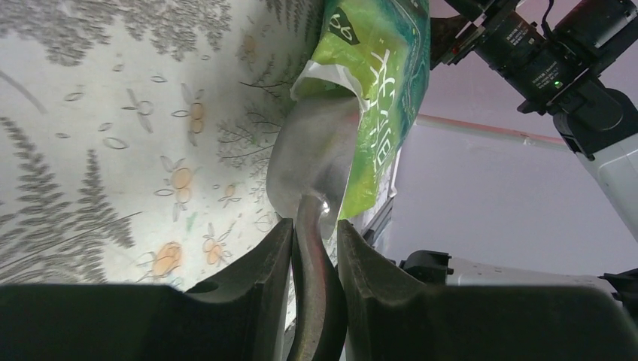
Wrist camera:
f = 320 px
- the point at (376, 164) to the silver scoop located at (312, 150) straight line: 0.116 m
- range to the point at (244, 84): 0.204 m
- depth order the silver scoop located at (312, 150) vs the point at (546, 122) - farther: The point at (546, 122)
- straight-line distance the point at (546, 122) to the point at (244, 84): 0.668 m
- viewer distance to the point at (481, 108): 0.681 m
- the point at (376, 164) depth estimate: 0.265 m
